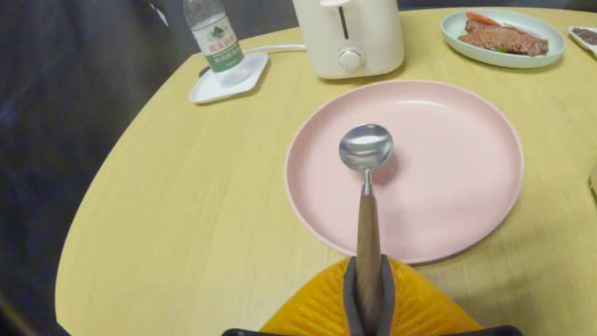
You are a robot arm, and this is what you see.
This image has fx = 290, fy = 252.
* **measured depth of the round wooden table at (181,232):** 11.4 in.
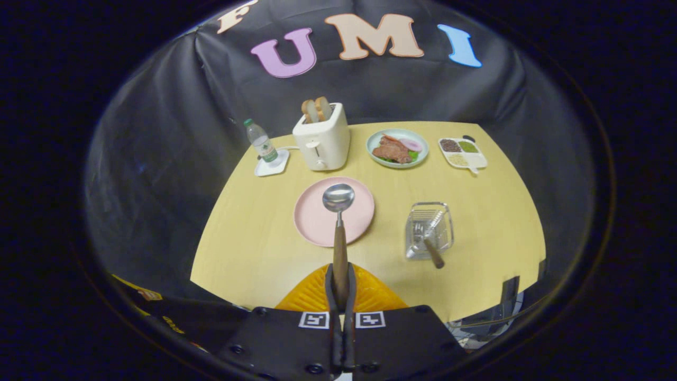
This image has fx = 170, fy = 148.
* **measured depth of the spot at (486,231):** 12.6 in.
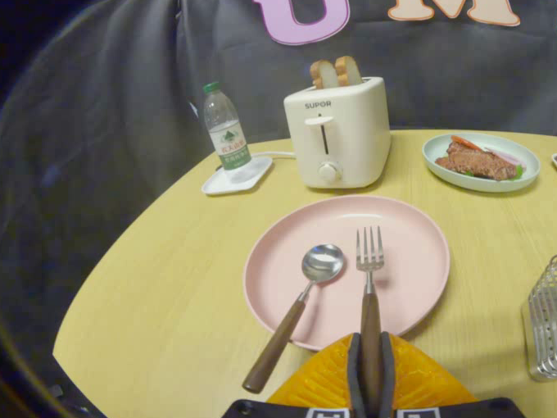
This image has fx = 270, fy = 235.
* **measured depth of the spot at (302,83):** 27.4 in.
